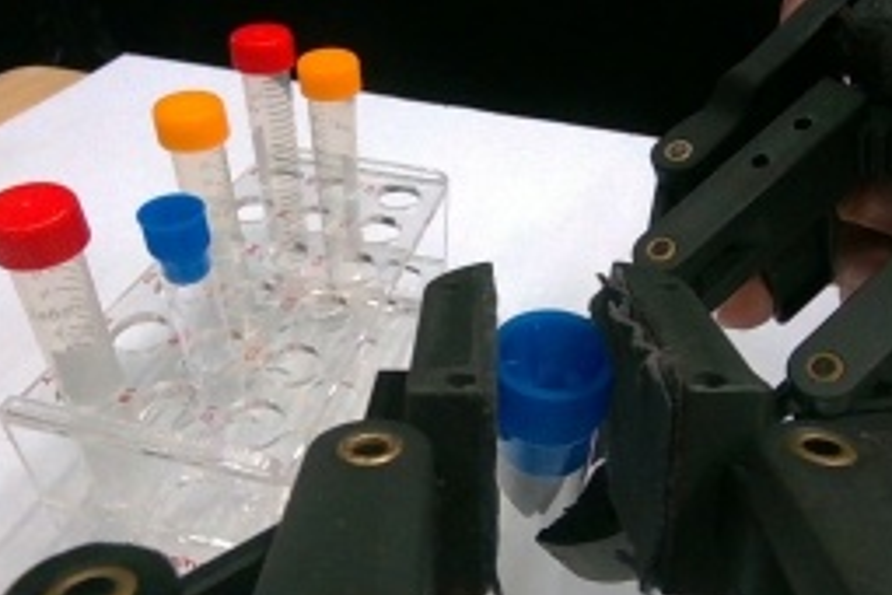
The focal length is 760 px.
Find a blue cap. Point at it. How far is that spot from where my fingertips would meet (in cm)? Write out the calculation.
Where the fingertips would meet: pixel (543, 355), depth ~ 11.4 cm
Blue cap: pixel (550, 376), depth ~ 11.0 cm
Ahead = object depth - fingertip depth = 11.0 - 11.4 = -0.4 cm
Right of the fingertips ~ 0.1 cm
Down from the fingertips ~ 0.3 cm
Distance = sqrt(ahead**2 + right**2 + down**2) = sqrt((-0.4)**2 + 0.1**2 + 0.3**2) = 0.5 cm
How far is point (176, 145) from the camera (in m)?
0.226
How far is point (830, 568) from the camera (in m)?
0.055
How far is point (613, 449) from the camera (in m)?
0.106
